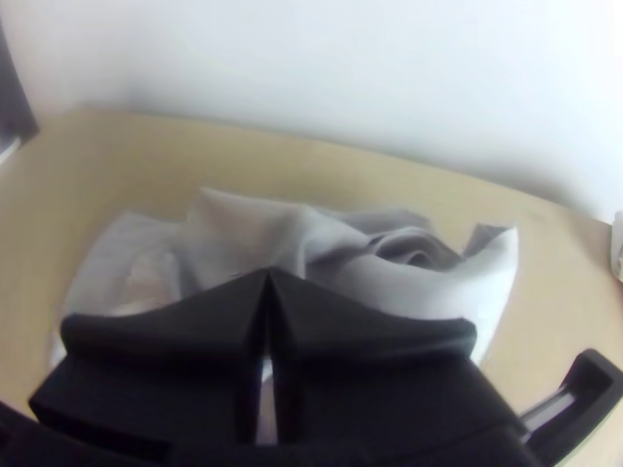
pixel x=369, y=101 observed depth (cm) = 41.0
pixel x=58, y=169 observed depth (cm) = 32.7
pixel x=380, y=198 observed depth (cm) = 28.7
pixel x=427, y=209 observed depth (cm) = 27.7
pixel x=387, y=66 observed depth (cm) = 35.9
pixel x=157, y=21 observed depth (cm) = 38.8
